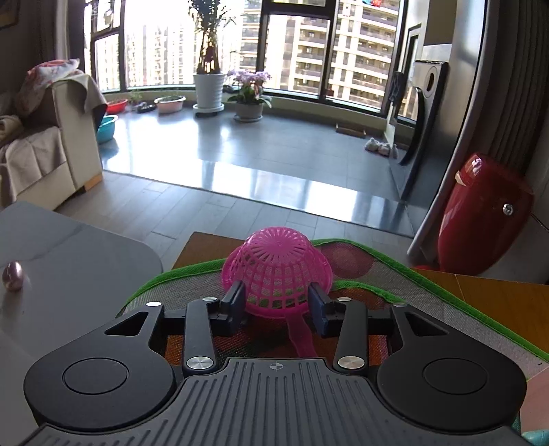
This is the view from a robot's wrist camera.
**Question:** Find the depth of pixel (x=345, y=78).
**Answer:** 2.18 m

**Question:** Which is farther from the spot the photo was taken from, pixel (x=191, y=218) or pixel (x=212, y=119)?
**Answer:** pixel (x=212, y=119)

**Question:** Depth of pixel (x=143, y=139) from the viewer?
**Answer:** 1.80 m

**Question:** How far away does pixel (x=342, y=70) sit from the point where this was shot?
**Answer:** 2.13 m

